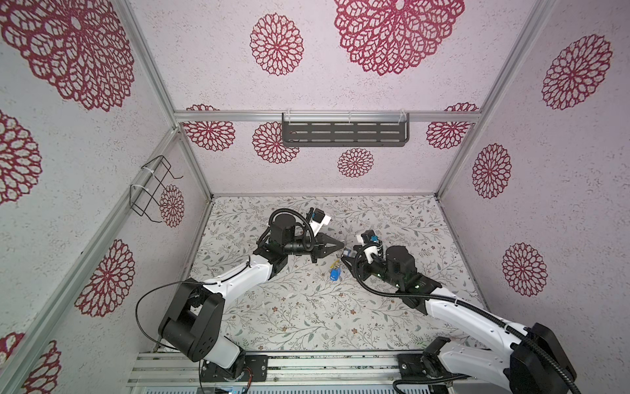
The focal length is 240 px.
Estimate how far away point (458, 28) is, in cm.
75.1
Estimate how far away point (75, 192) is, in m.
0.575
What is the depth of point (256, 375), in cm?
74.2
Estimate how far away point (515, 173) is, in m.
0.828
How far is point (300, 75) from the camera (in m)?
0.848
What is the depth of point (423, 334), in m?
0.823
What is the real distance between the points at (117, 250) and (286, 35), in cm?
82.1
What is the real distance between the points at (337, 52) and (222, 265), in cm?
88.0
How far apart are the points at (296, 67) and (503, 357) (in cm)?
95.3
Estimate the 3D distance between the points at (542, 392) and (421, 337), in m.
0.432
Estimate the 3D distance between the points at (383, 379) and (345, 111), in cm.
93.5
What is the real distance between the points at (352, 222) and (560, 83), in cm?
78.2
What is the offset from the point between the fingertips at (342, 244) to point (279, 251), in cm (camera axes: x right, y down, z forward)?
-18.2, 1.0, -8.6
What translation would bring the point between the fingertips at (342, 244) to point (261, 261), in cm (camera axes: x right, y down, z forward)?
-21.8, 2.7, -13.7
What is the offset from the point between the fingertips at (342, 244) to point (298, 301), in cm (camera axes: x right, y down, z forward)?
-14.5, 22.5, 14.5
